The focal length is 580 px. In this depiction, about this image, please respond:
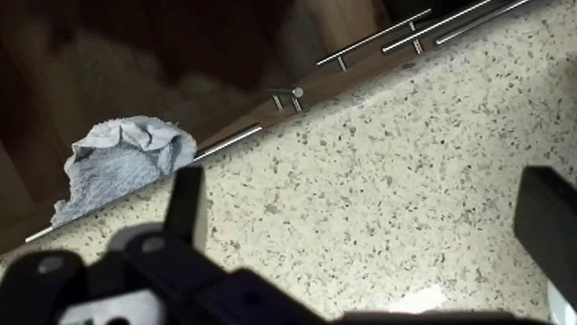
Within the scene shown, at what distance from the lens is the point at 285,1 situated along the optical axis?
3.869ft

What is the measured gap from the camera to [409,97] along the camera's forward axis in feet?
1.330

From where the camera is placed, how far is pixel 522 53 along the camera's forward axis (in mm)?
414

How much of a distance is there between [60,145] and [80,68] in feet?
0.524

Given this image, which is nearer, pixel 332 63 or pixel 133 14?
pixel 332 63

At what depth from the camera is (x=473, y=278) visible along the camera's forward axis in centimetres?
42.9

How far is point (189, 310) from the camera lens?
0.096 metres

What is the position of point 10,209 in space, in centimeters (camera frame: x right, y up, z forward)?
(-46.8, -7.9, 95.1)

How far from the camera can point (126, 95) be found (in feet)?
3.763

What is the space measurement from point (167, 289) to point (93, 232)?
0.291 metres

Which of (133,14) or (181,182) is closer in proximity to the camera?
(181,182)

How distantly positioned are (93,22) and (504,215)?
932 millimetres

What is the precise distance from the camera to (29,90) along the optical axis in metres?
1.108

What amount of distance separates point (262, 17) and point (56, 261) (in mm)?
1113

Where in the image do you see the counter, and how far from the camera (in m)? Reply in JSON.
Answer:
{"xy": [349, 171], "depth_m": 0.403}

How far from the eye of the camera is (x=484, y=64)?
1.347ft

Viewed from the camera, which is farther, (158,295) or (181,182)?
(181,182)

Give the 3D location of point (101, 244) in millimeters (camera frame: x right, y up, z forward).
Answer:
(-122, -53, 373)
